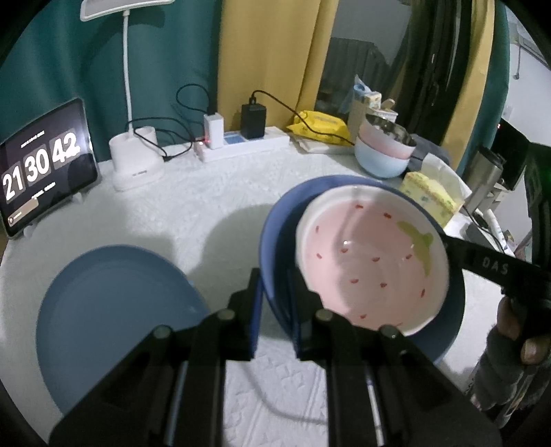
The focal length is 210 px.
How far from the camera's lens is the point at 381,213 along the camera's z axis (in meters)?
0.166

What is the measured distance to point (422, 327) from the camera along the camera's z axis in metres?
0.097

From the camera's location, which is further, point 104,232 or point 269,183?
point 269,183

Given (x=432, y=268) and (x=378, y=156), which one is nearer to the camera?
(x=432, y=268)

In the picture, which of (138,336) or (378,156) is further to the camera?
(378,156)

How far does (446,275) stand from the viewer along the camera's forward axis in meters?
0.115

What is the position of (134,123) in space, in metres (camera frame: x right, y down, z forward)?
(-0.258, -0.181, 0.296)

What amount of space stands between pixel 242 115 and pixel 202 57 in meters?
0.155

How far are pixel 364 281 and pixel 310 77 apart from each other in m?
0.419

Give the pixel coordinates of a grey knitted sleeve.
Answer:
[496, 375]

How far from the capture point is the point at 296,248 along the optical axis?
0.126 metres

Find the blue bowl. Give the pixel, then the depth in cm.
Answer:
(276, 234), 13.5 cm

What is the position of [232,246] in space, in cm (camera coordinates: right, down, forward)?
(-4.8, 2.8, 23.8)

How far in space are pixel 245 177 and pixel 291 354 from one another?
267 millimetres

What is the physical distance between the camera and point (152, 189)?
29.2 centimetres

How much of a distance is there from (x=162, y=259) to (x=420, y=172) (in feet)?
1.389

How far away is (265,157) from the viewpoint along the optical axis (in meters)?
0.389

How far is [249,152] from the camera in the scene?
39.1 cm

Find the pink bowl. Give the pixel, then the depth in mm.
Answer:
(372,254), 175 mm

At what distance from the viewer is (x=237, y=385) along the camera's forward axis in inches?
5.24
